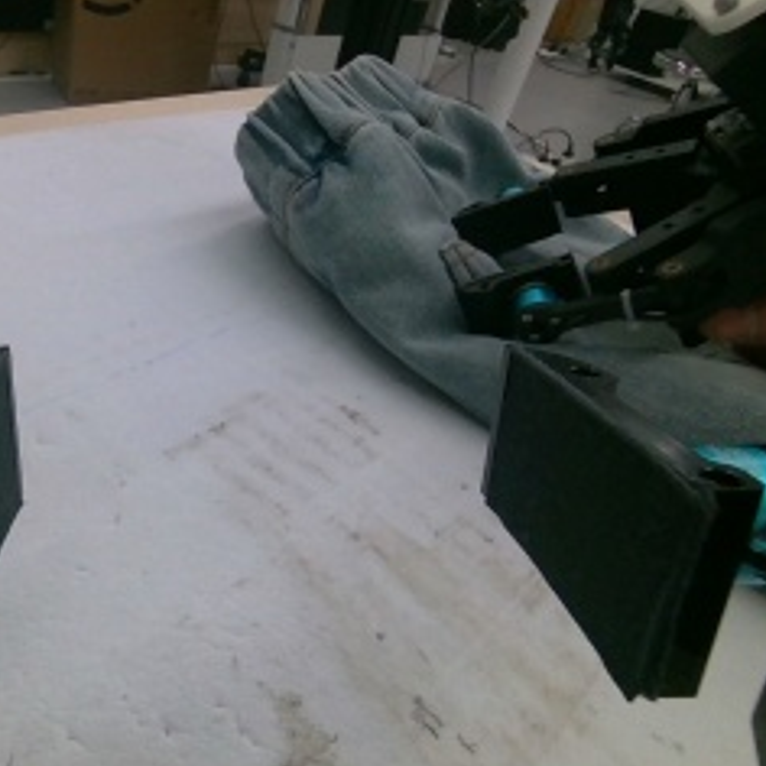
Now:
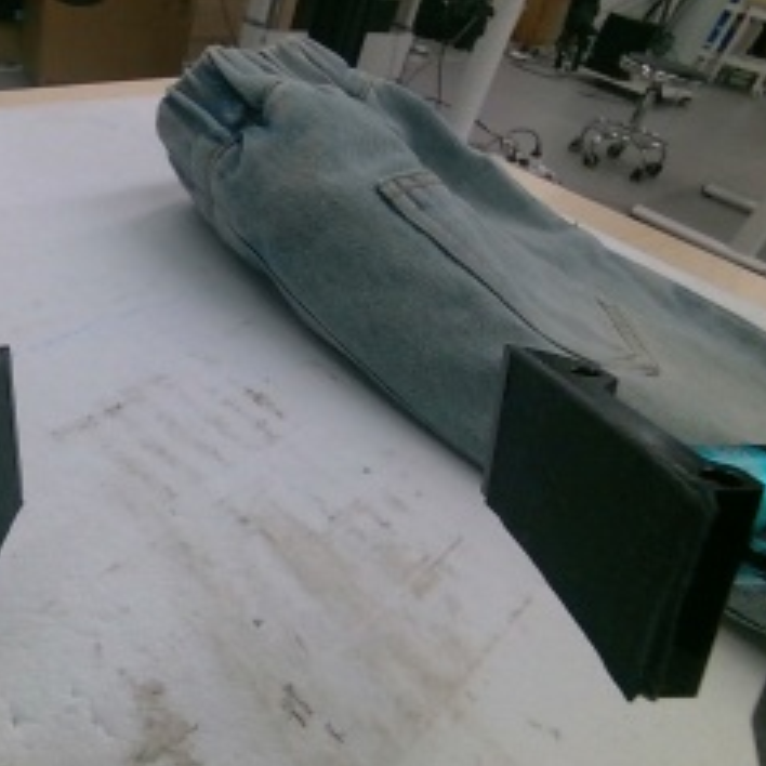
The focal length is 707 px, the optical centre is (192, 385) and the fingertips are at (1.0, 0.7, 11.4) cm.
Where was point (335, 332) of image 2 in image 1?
[411, 356]
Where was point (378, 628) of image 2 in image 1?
[495, 642]
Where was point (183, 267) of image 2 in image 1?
[264, 286]
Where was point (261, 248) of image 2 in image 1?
[336, 282]
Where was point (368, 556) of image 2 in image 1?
[477, 571]
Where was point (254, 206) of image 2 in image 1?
[330, 242]
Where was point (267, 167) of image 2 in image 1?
[346, 207]
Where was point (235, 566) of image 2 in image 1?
[352, 581]
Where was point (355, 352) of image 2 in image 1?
[431, 374]
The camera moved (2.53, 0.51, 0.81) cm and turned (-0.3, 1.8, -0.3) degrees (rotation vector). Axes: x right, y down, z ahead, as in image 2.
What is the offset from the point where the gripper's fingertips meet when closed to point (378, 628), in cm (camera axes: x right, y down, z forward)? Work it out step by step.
Match in image 1: (495, 642)
Lens distortion: small
Corrected for the turn = (495, 642) rotated by (0.3, -1.8, 0.3) degrees = (467, 636)
Shift in x = 467 - 378 = 89 px
Pixels from centre = 467 - 192 = 275 px
Depth = (focal length * move right - pixels from centre * move ahead) / shift = (707 * 2.53 - 275 * 0.81) / 89 = (1788.71 - 222.75) / 89 = 1565.96 / 89 = 17.6 cm
Right of the camera = (x - centre x) * depth / focal length = (378 - 192) * 17.6 / 707 = 4.6 cm
Down from the camera = (y - centre y) * depth / focal length = (628 - 385) * 17.6 / 707 = 6.0 cm
Offset = (right, down, depth) - fingertips = (4.6, 6.0, 17.6) - (1.0, 0.7, 11.4) = (3.6, 5.3, 6.2) cm
If I closed now, would that point be between the fingertips? no
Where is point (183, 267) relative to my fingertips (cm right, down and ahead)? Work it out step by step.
Match in image 1: (264, 286)
Lens distortion: small
Corrected for the turn = (264, 286) rotated by (0.3, -1.8, 0.3) degrees = (242, 283)
Shift in x = 242 - 183 = 59 px
Pixels from centre = 242 - 192 = 50 px
Depth = (focal length * move right - pixels from centre * move ahead) / shift = (707 * 2.53 - 50 * 0.81) / 59 = (1788.71 - 40.5) / 59 = 1748.21 / 59 = 29.6 cm
Right of the camera = (x - centre x) * depth / focal length = (183 - 192) * 29.6 / 707 = -0.4 cm
Down from the camera = (y - centre y) * depth / focal length = (267 - 385) * 29.6 / 707 = -4.9 cm
Offset = (right, down, depth) - fingertips = (-0.4, -4.9, 29.6) - (1.0, 0.7, 11.4) = (-1.4, -5.6, 18.2) cm
If I closed now, would that point be between the fingertips? no
